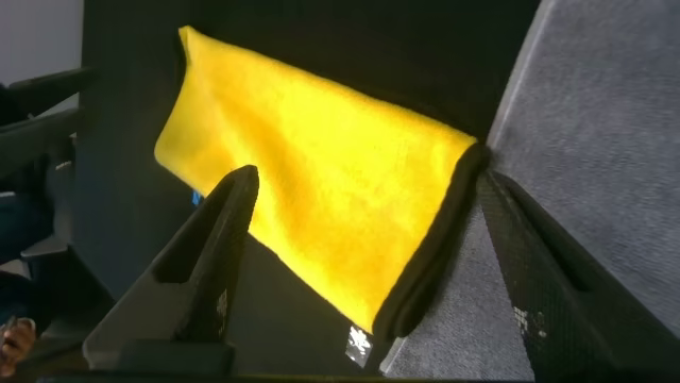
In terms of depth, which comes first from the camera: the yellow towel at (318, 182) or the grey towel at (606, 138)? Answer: the grey towel
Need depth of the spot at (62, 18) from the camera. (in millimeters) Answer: 527 mm
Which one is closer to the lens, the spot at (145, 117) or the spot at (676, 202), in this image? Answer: the spot at (676, 202)
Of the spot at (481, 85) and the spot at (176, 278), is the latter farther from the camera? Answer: no
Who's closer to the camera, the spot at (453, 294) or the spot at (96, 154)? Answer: the spot at (453, 294)
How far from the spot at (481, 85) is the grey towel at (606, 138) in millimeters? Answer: 66 mm
